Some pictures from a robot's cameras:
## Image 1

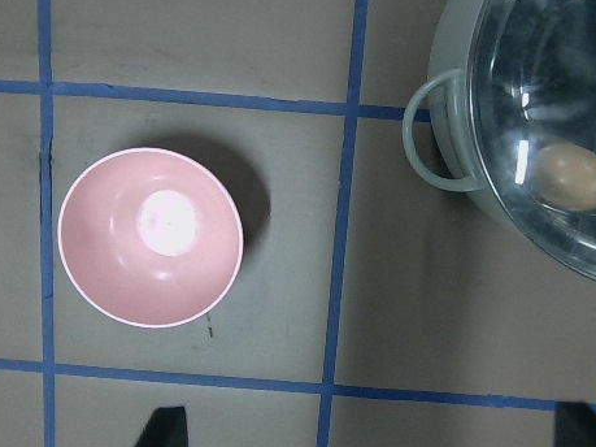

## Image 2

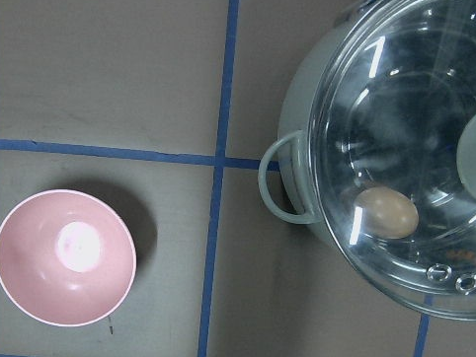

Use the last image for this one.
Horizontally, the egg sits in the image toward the right.
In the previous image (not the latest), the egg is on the right.
